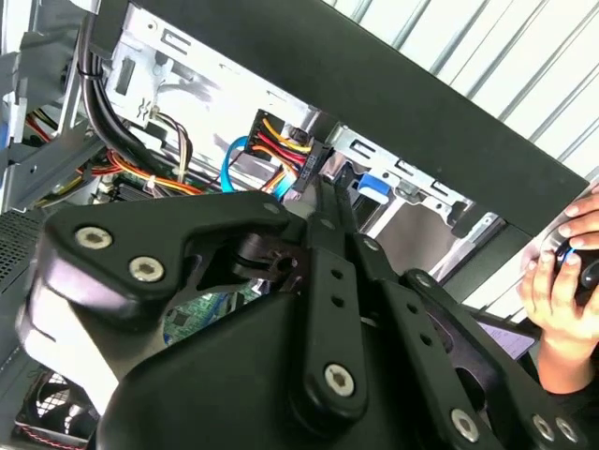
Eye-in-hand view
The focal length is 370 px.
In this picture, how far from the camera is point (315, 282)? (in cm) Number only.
8.7
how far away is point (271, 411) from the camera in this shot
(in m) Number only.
0.063
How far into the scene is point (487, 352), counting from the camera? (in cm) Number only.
9.9
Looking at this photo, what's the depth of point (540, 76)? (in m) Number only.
0.312
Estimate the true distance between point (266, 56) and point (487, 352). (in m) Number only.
0.128
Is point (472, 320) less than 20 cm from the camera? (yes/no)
yes
